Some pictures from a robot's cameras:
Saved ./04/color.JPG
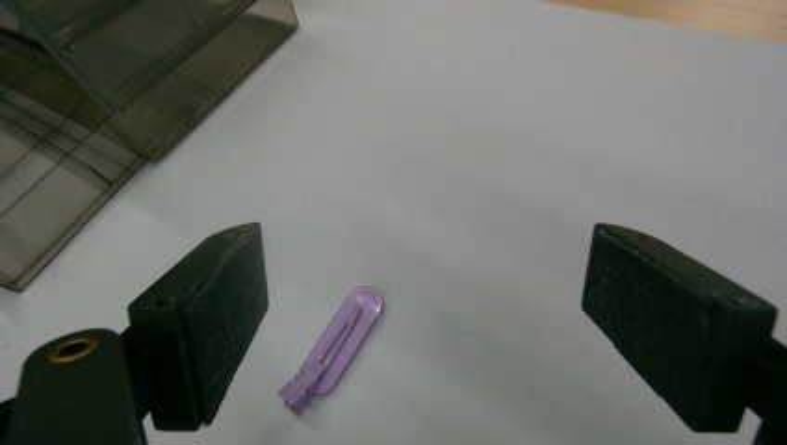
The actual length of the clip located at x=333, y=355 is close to 0.054 m.
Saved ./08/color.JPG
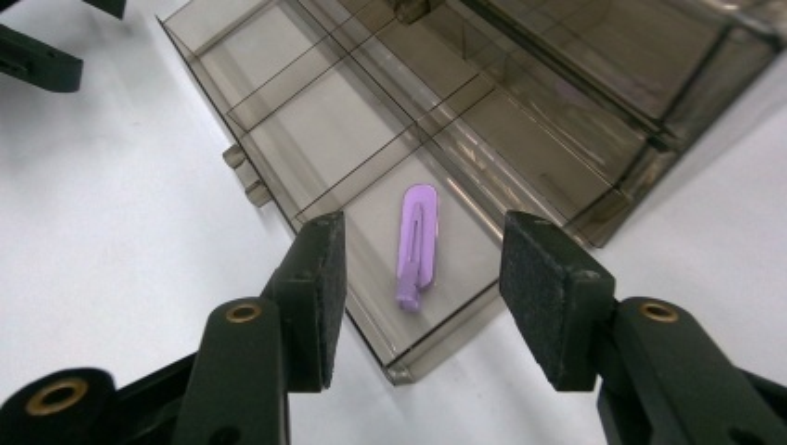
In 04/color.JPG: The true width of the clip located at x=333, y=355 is 0.014 m.
